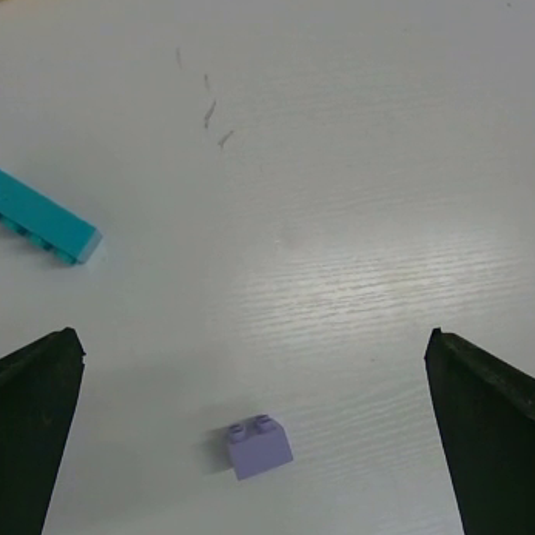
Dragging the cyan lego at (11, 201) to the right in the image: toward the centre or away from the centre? toward the centre
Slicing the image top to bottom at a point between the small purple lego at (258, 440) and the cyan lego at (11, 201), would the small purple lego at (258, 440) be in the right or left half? right
